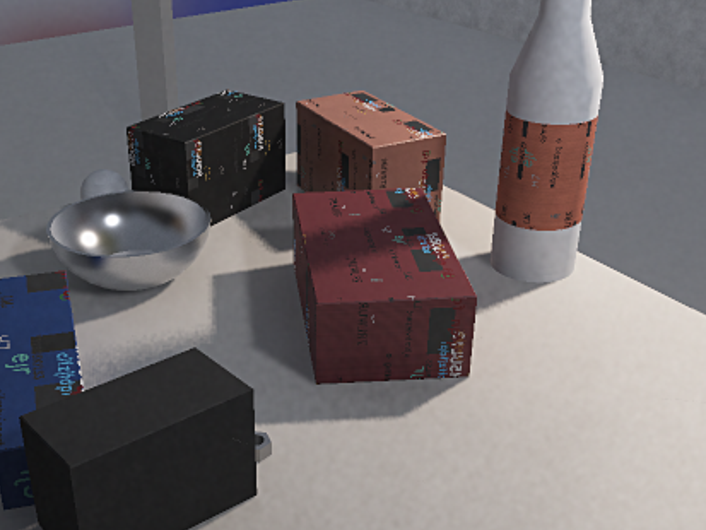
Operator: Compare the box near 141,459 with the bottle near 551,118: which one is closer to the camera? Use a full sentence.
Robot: In the comparison between the box near 141,459 and the bottle near 551,118, the closer to the camera is the box.
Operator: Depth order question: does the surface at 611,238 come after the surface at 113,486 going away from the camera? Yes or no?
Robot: yes
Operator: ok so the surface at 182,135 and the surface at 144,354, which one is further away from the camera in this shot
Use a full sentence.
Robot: Of the two, the surface at 182,135 and the surface at 144,354, the farther is the surface at 182,135.
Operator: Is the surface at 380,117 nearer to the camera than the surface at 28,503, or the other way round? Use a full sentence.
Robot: Of the surface at 28,503 and the surface at 380,117, the camera is closer to the surface at 28,503.
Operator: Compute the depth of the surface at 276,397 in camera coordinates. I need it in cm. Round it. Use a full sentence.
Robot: Looking through the camera, the surface at 276,397 is about 59 cm away.
